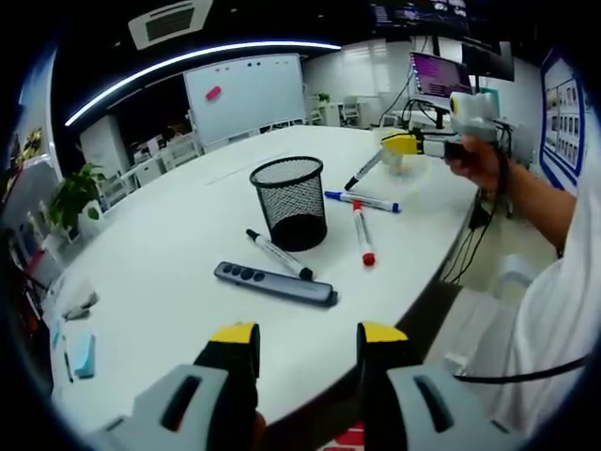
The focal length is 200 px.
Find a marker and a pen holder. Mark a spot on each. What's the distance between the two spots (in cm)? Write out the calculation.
Marker: pixel (368, 256), depth ≈ 21.2 cm
Pen holder: pixel (286, 183), depth ≈ 19.5 cm
Offset across the image ≈ 11.7 cm
Depth offset = 21.2 − 19.5 = 1.7 cm
Total distance = √(offset across the image² + depth offset²) = √(11.7² + 1.7²) = 11.8 cm
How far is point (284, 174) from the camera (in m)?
0.264
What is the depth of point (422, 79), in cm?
54.3
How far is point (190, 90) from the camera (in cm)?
88.6
